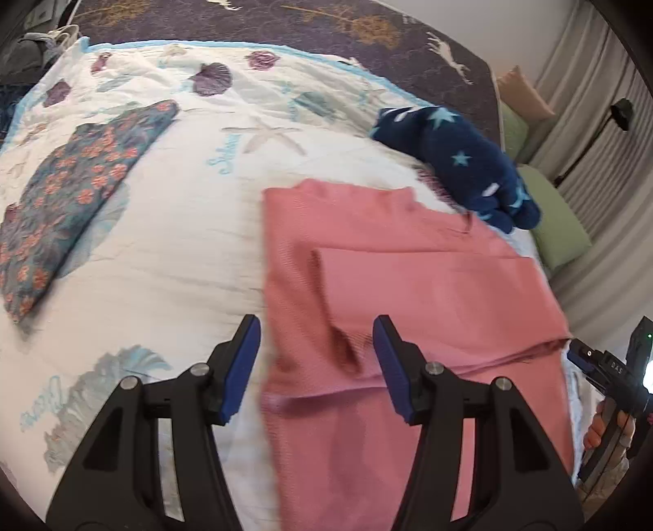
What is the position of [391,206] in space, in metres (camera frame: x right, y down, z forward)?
(0.073, -0.051, 0.235)

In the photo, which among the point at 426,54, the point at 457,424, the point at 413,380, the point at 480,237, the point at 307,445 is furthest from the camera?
the point at 426,54

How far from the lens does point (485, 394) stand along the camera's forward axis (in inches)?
2.39

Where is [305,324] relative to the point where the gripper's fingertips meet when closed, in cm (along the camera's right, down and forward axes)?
(-0.6, 0.2, 0.6)

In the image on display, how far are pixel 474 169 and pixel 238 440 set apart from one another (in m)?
0.372

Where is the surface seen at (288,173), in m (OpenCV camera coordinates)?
(-0.027, -0.082, 0.233)

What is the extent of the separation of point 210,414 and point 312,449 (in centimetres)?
6.7

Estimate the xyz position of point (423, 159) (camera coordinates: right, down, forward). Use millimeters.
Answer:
(179, -166, 371)

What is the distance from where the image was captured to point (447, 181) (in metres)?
0.317

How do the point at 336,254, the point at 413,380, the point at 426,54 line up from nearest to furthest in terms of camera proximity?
the point at 413,380 < the point at 336,254 < the point at 426,54

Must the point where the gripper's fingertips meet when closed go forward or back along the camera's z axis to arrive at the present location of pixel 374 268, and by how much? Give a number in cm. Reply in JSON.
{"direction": "forward", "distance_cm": 4.2}

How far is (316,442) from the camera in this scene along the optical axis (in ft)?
0.332

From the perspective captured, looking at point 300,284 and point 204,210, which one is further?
point 204,210

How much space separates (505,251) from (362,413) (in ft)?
1.009

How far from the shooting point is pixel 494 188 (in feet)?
0.921

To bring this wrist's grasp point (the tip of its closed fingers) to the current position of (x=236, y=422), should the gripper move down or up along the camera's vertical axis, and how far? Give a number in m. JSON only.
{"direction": "down", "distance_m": 0.046}

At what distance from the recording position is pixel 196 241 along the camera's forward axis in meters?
0.161

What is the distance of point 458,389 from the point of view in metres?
0.061

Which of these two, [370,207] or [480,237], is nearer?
[370,207]

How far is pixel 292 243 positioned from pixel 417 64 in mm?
949

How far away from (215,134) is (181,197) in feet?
0.379

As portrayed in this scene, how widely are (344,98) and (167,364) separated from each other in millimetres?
633

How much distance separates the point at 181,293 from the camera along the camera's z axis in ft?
0.445

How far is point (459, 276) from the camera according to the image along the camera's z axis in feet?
0.667

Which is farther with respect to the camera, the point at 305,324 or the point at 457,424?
the point at 305,324

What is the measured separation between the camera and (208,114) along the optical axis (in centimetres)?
28.3

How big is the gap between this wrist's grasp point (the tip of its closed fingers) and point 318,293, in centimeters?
2.5
